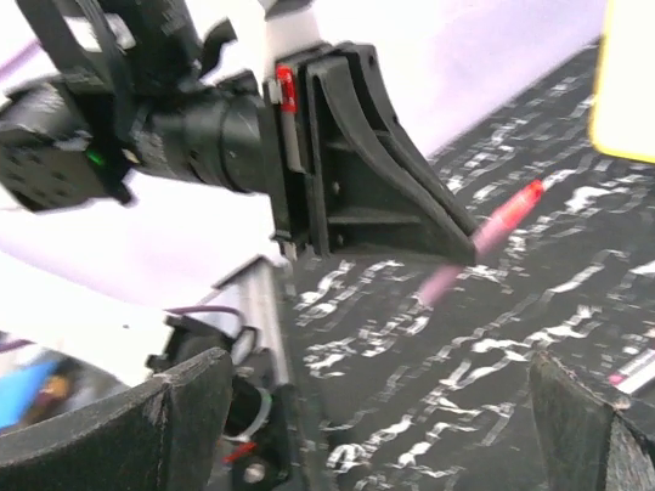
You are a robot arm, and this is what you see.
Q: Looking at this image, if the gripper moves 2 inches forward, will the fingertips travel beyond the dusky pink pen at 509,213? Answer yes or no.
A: No.
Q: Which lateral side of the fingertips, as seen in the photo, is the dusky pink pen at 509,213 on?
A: Right.
